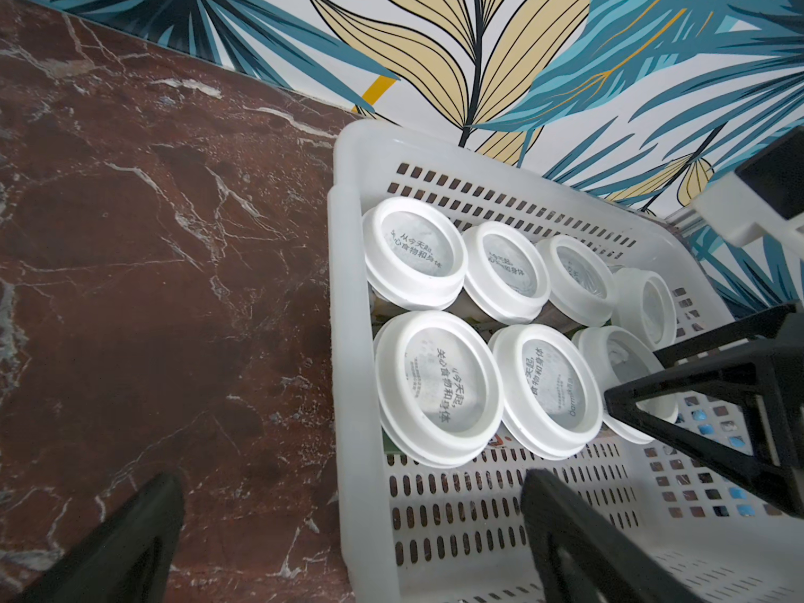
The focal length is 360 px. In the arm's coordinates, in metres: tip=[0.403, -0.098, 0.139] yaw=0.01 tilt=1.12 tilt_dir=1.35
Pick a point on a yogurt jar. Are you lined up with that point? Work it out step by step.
Yogurt jar: at (435, 370)
Where the gripper would land if it went straight down: (251, 515)
Gap right in the picture: about 0.069 m
Gap up in the picture: about 0.057 m
Picture right, in the arm's axes = (cos(yaw), sin(yaw)) = (cos(0.01), sin(0.01)) = (1.000, 0.010)
Picture up, in the arm's axes = (-sin(yaw), cos(yaw)) = (-0.010, 1.000)
Move = gap right * picture right + gap up * picture up = 0.069 * (1.000, 0.010) + 0.057 * (-0.010, 1.000) = (0.068, 0.058) m
New position = tip + move = (0.403, -0.098) + (0.068, 0.058) = (0.471, -0.040) m
Distance to move = sqrt(0.068^2 + 0.058^2) = 0.089 m
Lined up (within 0.02 m)? 0.089 >= 0.02, so no
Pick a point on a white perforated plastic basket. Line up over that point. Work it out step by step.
White perforated plastic basket: at (432, 526)
Where the gripper would land if it went straight down: (251, 515)
Gap right in the picture: about 0.108 m
Gap up in the picture: about -0.004 m
Picture right, in the arm's axes = (cos(yaw), sin(yaw)) = (cos(0.01), sin(0.01)) = (1.000, 0.010)
Picture up, in the arm's axes = (-sin(yaw), cos(yaw)) = (-0.010, 1.000)
Move = gap right * picture right + gap up * picture up = 0.108 * (1.000, 0.010) + (-0.004) * (-0.010, 1.000) = (0.108, -0.003) m
New position = tip + move = (0.403, -0.098) + (0.108, -0.003) = (0.511, -0.101) m
Distance to move = sqrt(0.108^2 + (-0.003)^2) = 0.108 m
Lined up before moving (within 0.02 m)? 0.108 >= 0.02, so no
